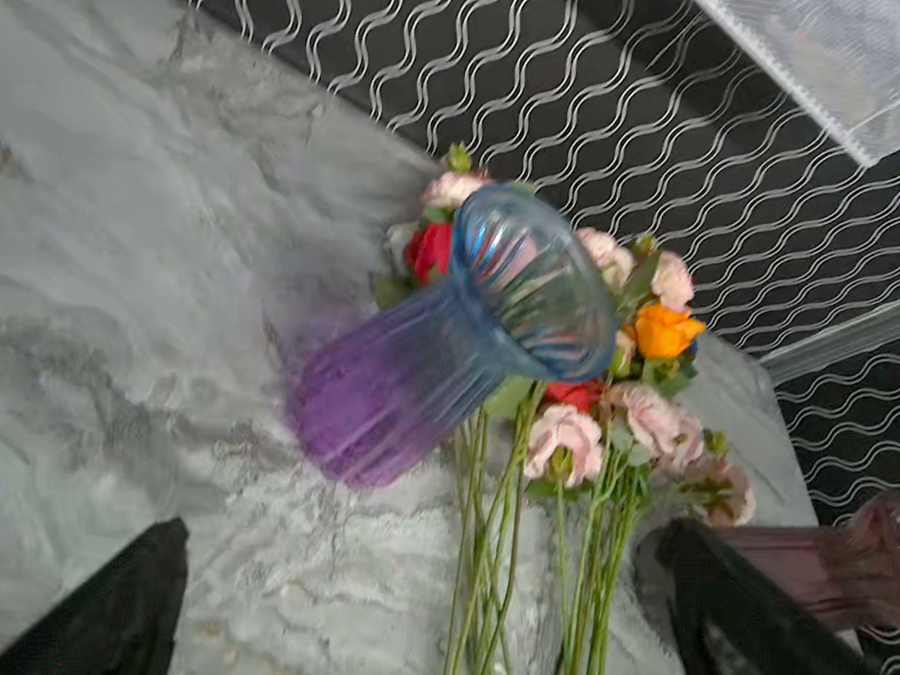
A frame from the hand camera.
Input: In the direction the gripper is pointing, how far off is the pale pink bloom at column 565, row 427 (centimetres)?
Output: ~29.0 centimetres.
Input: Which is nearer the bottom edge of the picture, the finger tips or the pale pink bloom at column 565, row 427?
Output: The finger tips.
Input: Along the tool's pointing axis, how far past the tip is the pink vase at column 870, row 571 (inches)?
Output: ~6.1 inches.
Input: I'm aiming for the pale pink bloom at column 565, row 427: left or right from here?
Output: Right.
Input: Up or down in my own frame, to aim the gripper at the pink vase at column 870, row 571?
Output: Down.
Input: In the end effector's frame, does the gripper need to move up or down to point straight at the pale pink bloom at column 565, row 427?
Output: Down.
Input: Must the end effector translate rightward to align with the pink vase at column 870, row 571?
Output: Yes.
